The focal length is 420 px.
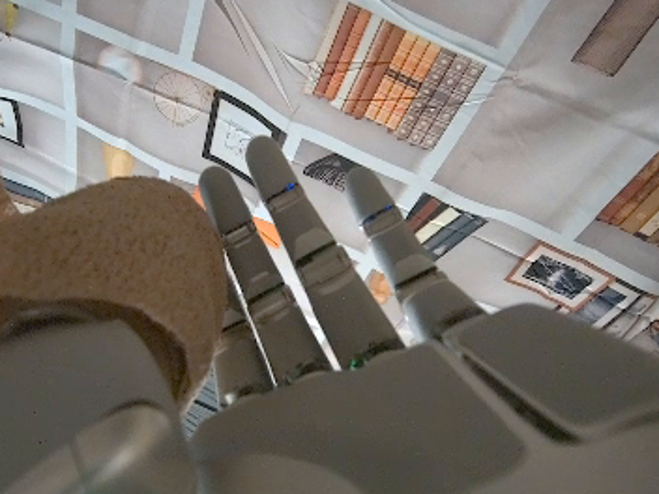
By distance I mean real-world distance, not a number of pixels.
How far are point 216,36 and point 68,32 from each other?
7.61 inches

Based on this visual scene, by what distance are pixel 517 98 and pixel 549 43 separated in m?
0.056

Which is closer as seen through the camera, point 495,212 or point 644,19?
point 644,19

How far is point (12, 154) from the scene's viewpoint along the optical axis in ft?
2.063

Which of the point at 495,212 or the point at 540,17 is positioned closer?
the point at 540,17

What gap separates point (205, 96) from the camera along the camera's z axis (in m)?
0.563

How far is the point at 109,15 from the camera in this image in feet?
1.612

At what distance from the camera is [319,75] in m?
0.537

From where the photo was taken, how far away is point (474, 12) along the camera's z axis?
0.508 metres

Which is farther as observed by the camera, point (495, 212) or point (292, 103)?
point (495, 212)

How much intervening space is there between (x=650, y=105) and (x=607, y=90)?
50 mm

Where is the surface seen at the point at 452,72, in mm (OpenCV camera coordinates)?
(137, -188, 540)

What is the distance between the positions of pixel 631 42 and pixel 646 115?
8.3cm

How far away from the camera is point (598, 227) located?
0.642 metres

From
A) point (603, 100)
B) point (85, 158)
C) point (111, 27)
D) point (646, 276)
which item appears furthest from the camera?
point (646, 276)

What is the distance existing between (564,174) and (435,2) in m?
0.261

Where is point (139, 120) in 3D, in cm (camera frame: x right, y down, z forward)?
(-27.4, -16.7, 56.5)

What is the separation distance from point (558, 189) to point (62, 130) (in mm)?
708

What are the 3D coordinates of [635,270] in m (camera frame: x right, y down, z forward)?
(0.413, 0.033, 0.677)

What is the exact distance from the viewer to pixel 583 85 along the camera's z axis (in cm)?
54.6

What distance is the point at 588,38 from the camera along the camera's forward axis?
0.520 metres

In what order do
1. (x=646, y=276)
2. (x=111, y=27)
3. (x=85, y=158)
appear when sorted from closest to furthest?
1. (x=111, y=27)
2. (x=85, y=158)
3. (x=646, y=276)

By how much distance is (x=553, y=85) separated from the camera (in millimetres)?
546
